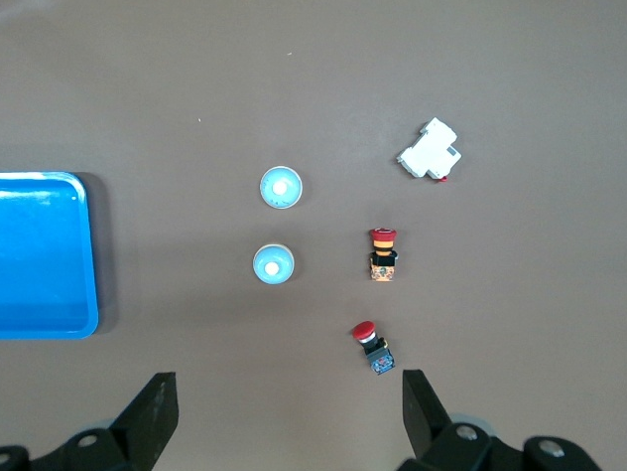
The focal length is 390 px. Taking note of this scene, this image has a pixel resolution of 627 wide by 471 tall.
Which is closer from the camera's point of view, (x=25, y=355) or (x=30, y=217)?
(x=30, y=217)

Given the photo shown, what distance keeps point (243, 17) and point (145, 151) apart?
0.249 meters

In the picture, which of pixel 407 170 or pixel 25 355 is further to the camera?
pixel 25 355

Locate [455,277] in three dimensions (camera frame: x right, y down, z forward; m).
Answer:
(0.225, 0.067, 0.605)

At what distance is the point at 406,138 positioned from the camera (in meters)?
0.578

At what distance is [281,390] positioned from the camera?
0.642m

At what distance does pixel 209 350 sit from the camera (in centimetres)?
63.5

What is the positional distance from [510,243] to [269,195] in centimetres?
37.9

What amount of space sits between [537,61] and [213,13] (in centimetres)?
47.8

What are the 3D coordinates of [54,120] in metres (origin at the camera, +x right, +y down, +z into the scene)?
(-0.401, -0.177, 0.590)

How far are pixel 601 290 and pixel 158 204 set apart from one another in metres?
0.713

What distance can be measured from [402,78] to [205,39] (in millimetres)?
296

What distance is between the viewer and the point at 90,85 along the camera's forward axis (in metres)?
0.581

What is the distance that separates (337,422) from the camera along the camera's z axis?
647 mm

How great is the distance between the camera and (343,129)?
1.900 ft

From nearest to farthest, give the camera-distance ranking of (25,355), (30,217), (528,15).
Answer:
(528,15) → (30,217) → (25,355)

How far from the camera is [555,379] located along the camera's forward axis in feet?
2.041

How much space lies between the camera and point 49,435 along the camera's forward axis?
67.0cm

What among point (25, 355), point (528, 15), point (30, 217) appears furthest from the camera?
point (25, 355)

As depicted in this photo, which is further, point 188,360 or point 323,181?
point 188,360

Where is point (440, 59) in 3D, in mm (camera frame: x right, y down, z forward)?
(187, -258, 560)

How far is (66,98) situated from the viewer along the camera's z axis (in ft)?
1.920

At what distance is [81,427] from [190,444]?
0.638 feet
